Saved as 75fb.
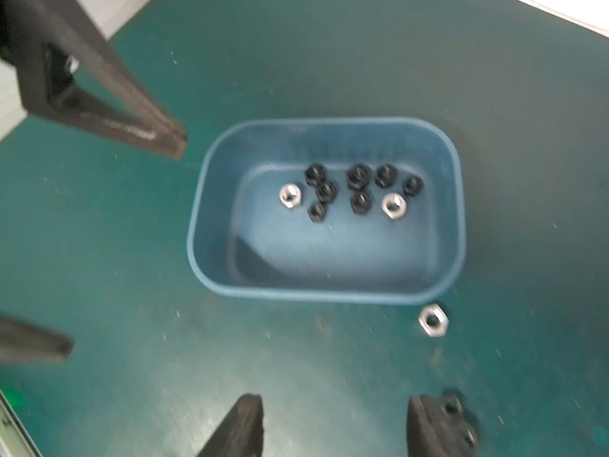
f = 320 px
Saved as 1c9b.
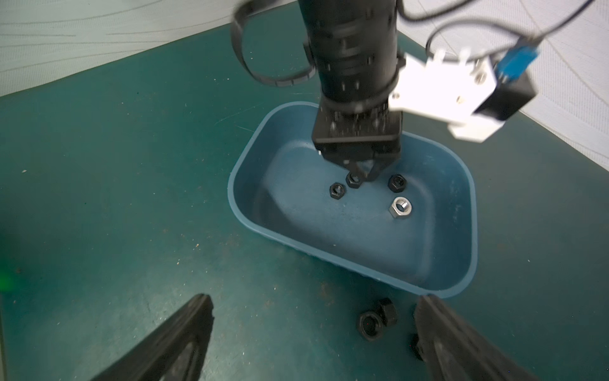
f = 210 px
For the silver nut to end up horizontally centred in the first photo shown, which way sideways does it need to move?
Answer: Left.
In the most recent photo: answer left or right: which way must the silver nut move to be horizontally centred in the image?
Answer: Left.
